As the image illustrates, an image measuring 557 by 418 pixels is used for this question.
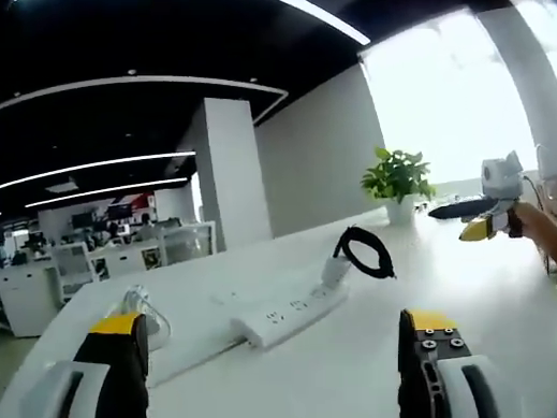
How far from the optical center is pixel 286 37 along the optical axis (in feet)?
6.344

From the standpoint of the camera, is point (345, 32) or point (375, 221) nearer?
point (375, 221)

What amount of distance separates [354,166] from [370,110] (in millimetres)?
700

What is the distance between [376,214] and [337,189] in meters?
1.403

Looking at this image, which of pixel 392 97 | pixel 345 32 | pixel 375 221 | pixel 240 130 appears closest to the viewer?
pixel 375 221

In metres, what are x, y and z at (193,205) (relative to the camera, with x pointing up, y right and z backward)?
(0.070, -1.838, -4.701)

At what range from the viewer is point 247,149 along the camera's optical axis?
295.9cm

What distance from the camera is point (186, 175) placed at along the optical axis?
472.5 cm

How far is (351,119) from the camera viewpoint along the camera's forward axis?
2493mm

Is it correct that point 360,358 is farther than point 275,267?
No

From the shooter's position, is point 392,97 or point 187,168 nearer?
point 392,97

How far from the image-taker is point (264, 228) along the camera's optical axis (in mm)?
2984

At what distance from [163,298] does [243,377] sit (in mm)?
377

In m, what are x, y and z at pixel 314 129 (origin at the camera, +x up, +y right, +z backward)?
(1.073, 0.501, -2.926)

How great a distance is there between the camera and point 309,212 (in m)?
3.194

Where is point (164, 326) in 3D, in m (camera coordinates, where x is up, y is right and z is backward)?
(-0.190, -0.182, -0.299)

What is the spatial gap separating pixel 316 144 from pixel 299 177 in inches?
21.66

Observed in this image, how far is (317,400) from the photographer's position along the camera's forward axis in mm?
151

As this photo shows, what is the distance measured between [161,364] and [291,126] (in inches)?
132.60

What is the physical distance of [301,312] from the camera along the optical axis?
0.301 metres

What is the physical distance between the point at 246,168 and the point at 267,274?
2465 mm

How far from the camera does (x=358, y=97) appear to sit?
7.749ft

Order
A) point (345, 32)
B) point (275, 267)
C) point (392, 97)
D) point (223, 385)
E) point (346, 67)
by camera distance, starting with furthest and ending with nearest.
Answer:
1. point (346, 67)
2. point (392, 97)
3. point (345, 32)
4. point (275, 267)
5. point (223, 385)
